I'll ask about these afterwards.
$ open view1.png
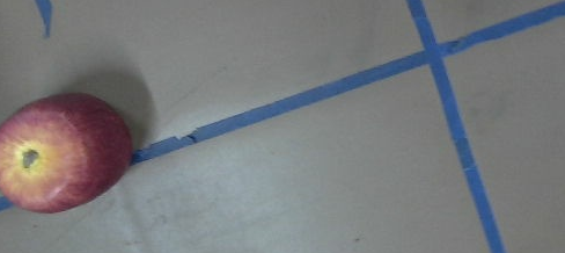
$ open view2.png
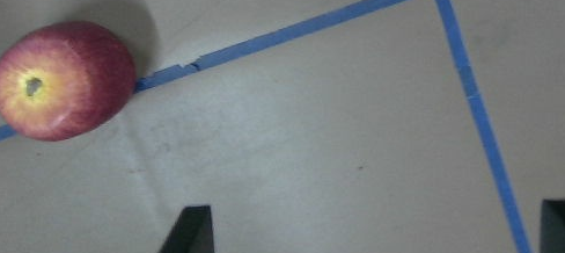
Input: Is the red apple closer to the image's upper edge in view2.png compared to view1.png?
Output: Yes
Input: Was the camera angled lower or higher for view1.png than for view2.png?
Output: Higher
